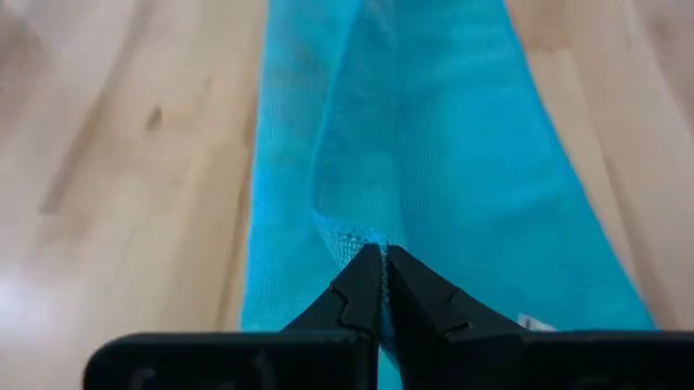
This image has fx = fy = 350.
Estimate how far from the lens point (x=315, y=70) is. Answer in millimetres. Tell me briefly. The depth of point (x=315, y=70) is 219 mm.
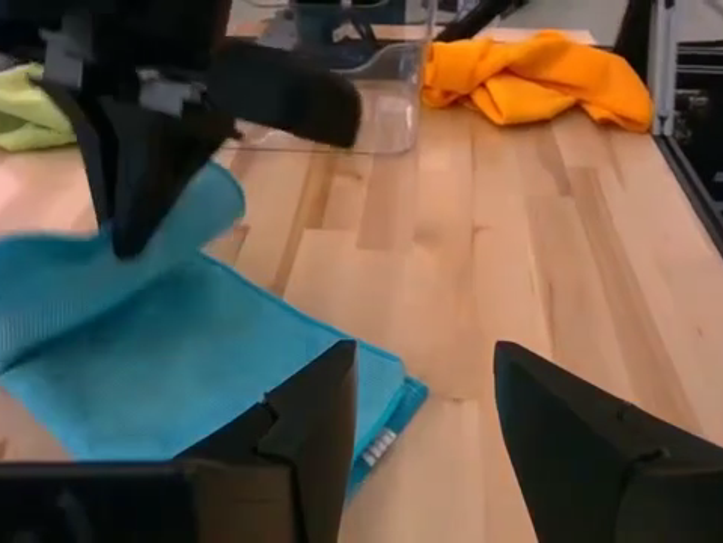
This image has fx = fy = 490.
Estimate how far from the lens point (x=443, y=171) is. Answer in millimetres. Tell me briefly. The depth of point (x=443, y=171) is 435 mm.
